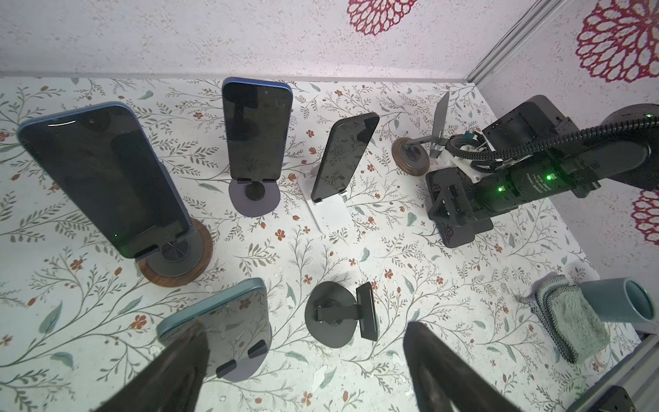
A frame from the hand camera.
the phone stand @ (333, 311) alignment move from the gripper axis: 3 cm to the right, then 18 cm down
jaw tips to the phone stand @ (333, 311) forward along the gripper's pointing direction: 16 cm
